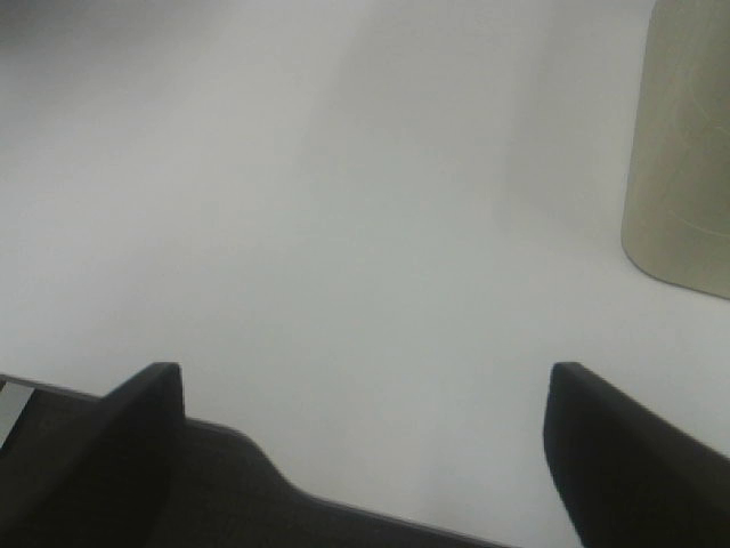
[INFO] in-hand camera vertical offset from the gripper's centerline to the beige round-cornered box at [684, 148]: Up by 0.015 m
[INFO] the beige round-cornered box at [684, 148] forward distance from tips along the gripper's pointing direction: 0.201 m
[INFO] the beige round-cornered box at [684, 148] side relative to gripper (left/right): Right
